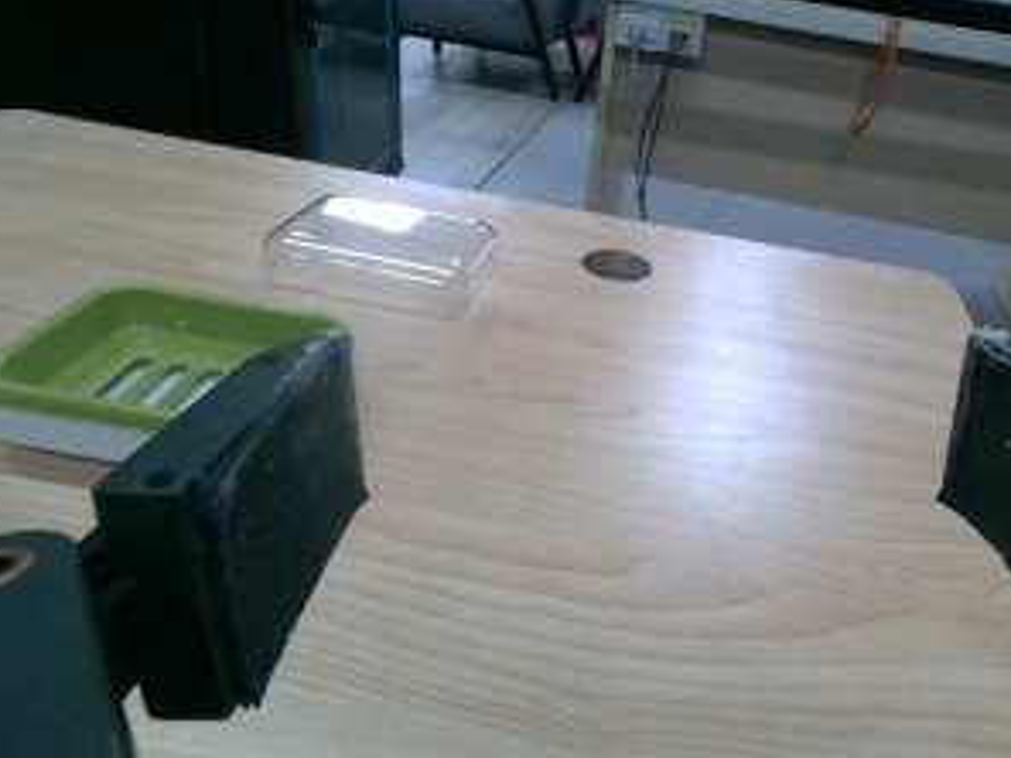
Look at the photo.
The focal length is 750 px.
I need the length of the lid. 133 mm
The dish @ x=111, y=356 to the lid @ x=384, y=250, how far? 153 mm
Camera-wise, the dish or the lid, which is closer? the dish
